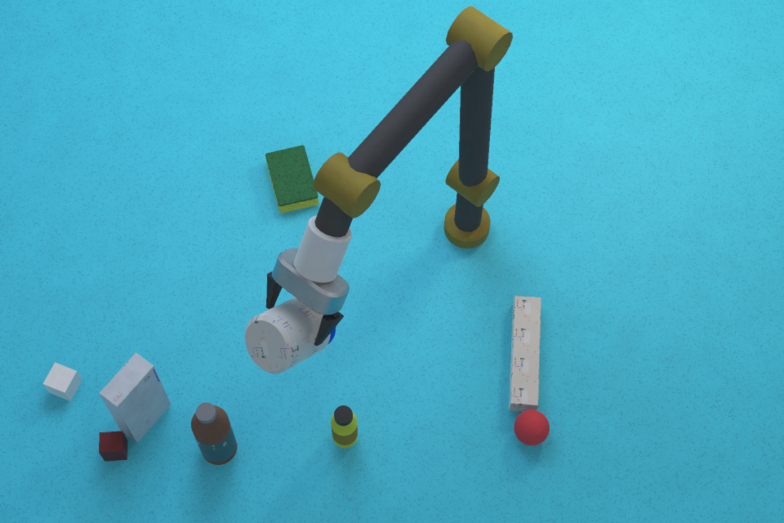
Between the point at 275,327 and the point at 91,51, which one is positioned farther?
the point at 91,51

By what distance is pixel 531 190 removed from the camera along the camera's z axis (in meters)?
2.29

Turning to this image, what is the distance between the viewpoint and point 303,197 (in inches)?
88.48

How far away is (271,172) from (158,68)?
1.115 ft

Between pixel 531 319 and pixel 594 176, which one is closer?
pixel 531 319

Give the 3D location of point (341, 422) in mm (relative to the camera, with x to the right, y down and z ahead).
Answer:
(-79, 253, 1983)

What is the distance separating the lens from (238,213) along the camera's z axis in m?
2.27

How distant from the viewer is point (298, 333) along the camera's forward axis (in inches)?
69.98

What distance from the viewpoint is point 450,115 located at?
7.755 feet

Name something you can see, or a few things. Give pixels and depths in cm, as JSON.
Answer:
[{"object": "box", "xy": [525, 354], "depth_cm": 211.2}]

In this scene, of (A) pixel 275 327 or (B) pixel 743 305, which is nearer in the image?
(A) pixel 275 327

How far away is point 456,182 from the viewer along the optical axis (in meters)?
2.08

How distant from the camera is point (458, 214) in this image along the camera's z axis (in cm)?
217.8

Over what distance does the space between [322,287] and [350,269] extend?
0.48 m

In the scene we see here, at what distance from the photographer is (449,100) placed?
2378 millimetres

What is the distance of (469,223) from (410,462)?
42.7cm

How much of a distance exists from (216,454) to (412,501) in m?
0.33

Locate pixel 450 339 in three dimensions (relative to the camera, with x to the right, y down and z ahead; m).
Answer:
(0.100, 0.134, 2.162)
